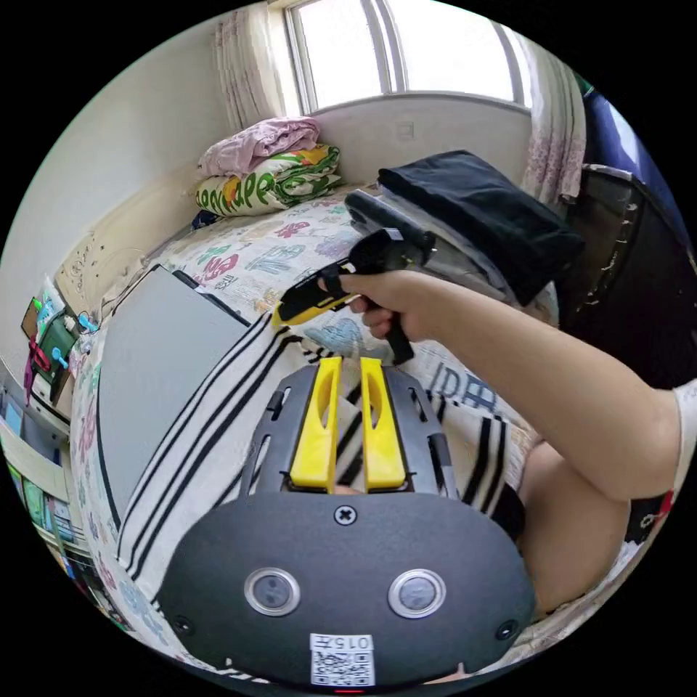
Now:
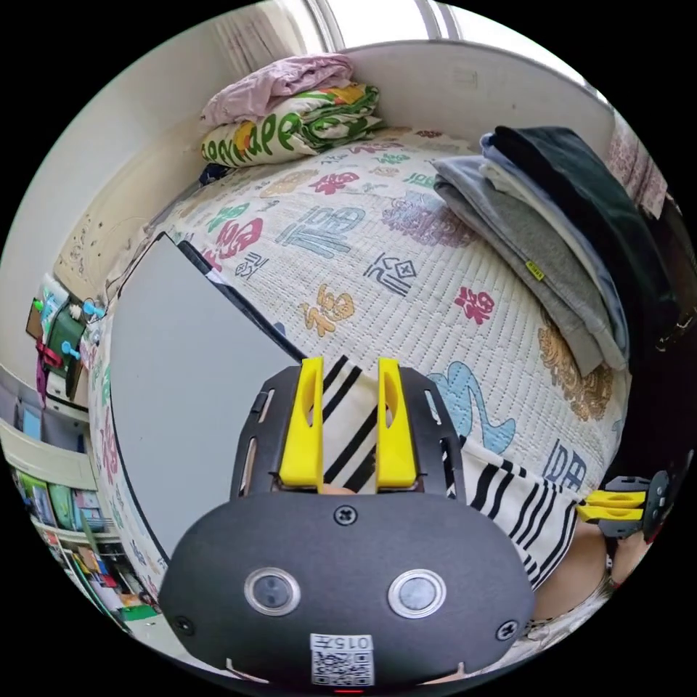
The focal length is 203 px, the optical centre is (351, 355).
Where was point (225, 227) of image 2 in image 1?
[211, 261]
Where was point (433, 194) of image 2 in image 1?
[354, 230]
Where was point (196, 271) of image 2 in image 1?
[186, 288]
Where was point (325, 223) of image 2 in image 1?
[278, 255]
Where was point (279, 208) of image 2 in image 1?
[251, 247]
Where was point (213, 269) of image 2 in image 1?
[199, 286]
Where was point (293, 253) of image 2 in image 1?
[254, 273]
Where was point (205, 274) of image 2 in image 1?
[193, 289]
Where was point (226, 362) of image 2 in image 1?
[200, 331]
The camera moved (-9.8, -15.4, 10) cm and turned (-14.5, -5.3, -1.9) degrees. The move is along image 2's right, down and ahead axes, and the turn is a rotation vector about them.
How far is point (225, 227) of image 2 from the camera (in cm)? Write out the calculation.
Same point in image 1: (211, 261)
Lens distortion: too large to triangulate
Depth ≈ 44.5 cm
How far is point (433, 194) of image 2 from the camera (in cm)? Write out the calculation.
Same point in image 1: (354, 230)
Lens distortion: too large to triangulate
Depth ≈ 33.4 cm
